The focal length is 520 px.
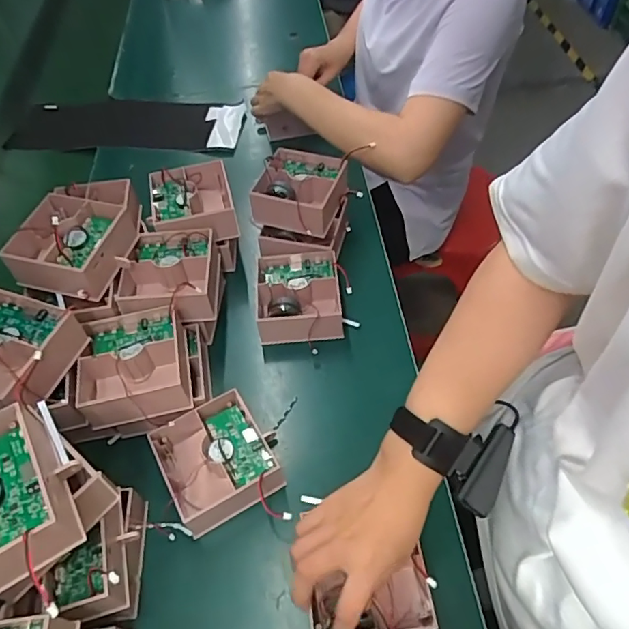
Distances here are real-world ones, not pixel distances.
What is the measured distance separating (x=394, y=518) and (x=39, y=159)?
2.719 feet

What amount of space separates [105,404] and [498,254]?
0.372 meters

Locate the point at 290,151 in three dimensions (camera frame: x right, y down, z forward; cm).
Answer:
(-3.2, -21.6, 68.7)

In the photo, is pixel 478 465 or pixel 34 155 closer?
pixel 478 465

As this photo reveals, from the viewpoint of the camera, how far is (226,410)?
0.549 metres

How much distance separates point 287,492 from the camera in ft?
1.733

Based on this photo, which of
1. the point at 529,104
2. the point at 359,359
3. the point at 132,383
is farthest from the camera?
the point at 529,104

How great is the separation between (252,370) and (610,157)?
43.1 centimetres

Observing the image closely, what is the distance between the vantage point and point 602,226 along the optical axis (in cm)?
31.2

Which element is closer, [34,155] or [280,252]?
[280,252]

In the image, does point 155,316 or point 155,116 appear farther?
point 155,116

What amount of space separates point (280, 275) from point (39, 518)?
0.378 meters

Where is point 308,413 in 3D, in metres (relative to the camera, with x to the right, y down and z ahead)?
(-0.008, 0.108, 0.579)

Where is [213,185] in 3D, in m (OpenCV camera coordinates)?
(-0.139, -0.176, 0.705)

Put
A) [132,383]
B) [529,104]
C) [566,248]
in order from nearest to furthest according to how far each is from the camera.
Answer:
1. [566,248]
2. [132,383]
3. [529,104]

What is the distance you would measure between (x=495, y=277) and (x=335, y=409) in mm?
253

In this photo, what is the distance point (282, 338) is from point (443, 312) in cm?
88.2

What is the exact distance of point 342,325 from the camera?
0.629 meters

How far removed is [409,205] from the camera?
0.901 metres

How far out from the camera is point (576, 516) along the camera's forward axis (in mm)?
314

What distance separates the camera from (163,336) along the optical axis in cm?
54.9

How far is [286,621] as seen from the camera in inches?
18.39

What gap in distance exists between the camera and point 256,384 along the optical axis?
1.977 ft
